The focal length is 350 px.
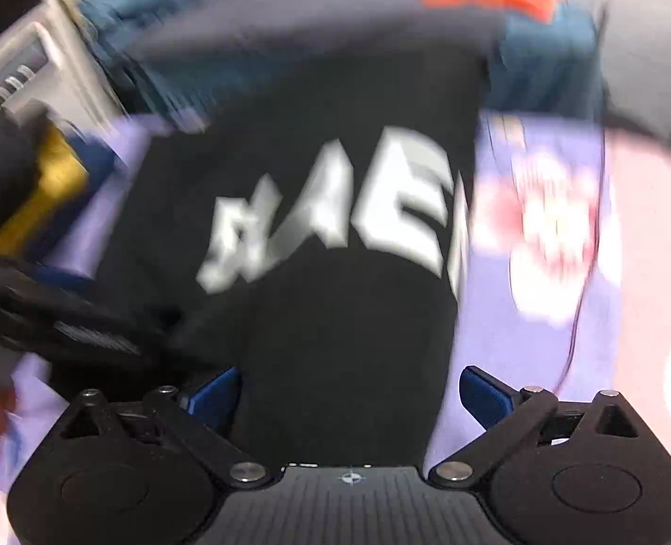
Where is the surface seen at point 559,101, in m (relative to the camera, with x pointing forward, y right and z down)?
(0.549, 0.444, -0.350)

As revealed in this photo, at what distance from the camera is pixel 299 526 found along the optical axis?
4.3cm

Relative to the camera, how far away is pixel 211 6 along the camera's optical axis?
3.632ft

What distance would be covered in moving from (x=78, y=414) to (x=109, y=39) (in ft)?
5.371

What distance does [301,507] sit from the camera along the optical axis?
1.86 inches

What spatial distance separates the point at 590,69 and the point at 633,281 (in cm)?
60.7

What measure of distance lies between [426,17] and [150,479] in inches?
28.81

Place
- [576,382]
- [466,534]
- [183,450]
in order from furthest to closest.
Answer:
1. [576,382]
2. [183,450]
3. [466,534]

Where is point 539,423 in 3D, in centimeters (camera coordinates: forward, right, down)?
(6.9, 4.9, 3.6)

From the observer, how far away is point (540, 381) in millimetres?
178

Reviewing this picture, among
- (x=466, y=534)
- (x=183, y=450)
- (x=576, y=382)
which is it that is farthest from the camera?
(x=576, y=382)

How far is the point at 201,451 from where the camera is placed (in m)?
0.062

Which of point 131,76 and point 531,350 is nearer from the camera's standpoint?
point 531,350

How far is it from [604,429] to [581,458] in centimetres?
3.0

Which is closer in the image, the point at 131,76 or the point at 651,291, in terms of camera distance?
the point at 651,291

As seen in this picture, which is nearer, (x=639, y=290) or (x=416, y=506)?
(x=416, y=506)

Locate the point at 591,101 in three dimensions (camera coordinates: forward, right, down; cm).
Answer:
(56.5, 56.1, -39.0)

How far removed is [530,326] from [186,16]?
1623mm

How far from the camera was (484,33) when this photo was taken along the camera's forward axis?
0.477 meters

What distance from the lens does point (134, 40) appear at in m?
1.070

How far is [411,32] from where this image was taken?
54.0 centimetres

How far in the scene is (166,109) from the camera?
1051 millimetres

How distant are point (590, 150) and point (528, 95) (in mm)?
387
